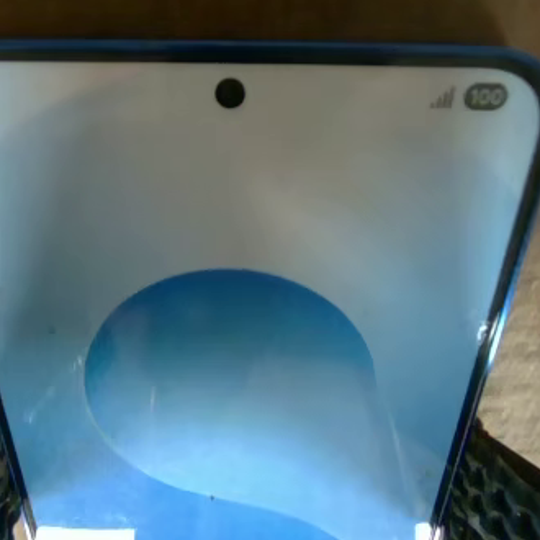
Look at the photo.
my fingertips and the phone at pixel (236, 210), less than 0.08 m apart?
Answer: yes
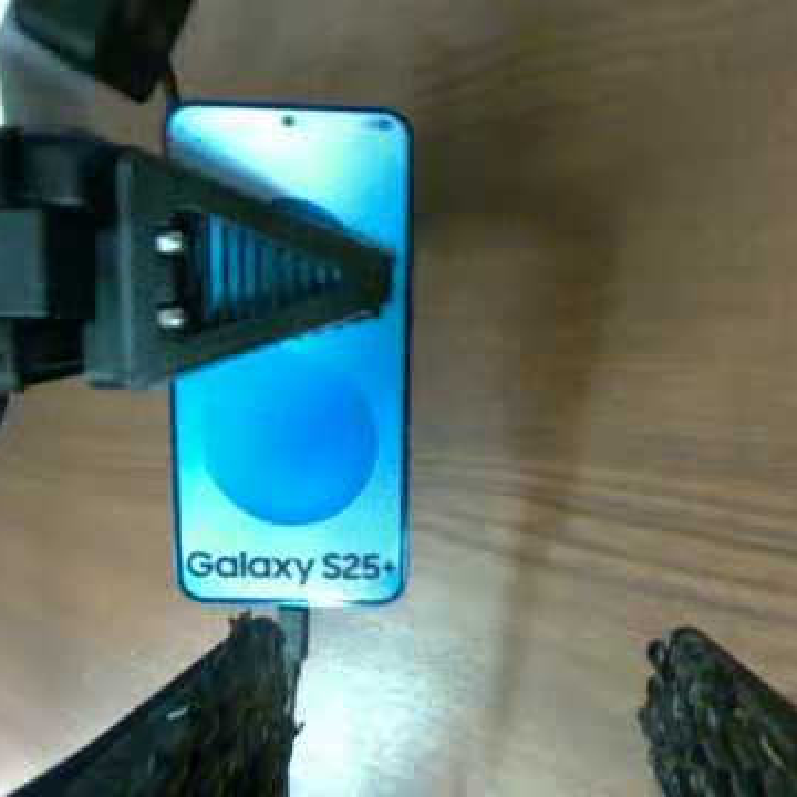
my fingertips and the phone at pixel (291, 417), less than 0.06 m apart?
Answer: no
